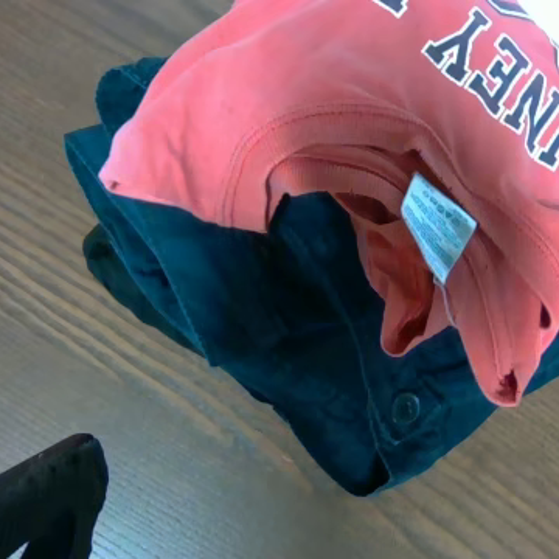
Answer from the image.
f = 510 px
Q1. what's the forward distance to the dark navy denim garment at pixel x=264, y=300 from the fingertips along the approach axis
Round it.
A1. ~14 cm.

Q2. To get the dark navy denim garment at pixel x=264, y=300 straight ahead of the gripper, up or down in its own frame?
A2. Down.

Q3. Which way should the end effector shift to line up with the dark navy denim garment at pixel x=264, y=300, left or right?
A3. Left.

